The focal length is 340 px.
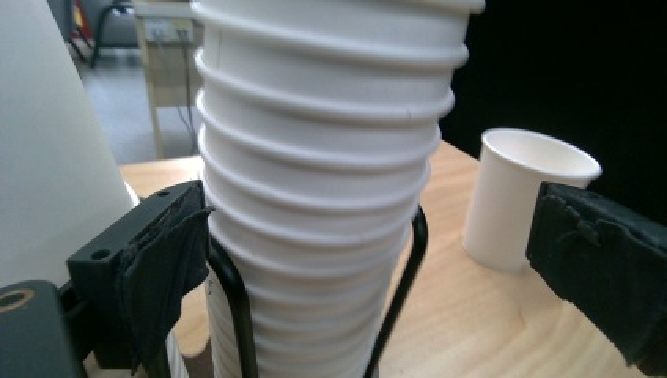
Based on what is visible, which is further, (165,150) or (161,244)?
(165,150)

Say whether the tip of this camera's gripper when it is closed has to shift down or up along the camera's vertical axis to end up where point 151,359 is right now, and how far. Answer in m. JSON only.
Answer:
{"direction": "down", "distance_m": 0.027}

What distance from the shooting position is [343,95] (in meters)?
0.085

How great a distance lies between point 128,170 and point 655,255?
440 mm

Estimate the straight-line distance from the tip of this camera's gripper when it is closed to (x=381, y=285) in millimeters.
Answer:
40

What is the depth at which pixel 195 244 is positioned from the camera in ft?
0.277

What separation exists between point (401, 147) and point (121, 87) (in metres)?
3.032

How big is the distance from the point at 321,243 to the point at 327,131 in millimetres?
35

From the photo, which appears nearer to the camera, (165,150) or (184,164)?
(184,164)

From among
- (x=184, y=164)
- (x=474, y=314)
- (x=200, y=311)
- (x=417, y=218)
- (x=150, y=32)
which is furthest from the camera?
(x=150, y=32)

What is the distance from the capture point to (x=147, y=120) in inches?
82.55

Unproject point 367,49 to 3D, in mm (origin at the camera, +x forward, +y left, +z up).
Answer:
(78, -8, 32)

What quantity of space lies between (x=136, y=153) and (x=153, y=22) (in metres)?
0.735

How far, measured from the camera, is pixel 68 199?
0.256 ft

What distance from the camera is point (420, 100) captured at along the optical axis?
93mm

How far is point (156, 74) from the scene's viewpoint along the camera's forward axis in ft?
4.414

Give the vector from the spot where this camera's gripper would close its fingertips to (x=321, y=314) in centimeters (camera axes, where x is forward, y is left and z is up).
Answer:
(1.2, 1.4, -3.8)

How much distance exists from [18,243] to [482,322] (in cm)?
27.7

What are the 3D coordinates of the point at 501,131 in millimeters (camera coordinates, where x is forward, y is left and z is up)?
(312, -154, 53)

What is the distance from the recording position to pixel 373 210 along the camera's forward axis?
10.4 centimetres

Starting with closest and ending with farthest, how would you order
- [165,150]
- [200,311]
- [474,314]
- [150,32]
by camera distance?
1. [200,311]
2. [474,314]
3. [150,32]
4. [165,150]

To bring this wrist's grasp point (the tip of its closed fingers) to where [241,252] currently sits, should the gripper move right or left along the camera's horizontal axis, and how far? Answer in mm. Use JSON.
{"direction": "left", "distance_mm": 40}

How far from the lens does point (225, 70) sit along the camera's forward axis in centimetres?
9.1

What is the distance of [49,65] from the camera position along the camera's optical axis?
0.242 ft

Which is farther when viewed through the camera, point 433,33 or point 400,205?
point 400,205

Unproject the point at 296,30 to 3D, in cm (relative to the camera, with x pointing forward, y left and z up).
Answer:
(7.8, 0.8, 3.6)

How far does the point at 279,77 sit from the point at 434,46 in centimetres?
4.0
